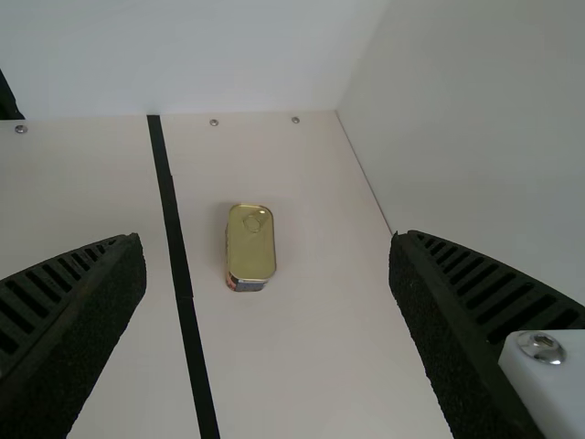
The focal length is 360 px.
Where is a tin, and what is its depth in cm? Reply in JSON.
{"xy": [251, 246], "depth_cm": 42.5}
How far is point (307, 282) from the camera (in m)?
0.47
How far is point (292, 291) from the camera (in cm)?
45.8
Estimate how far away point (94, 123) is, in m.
0.51
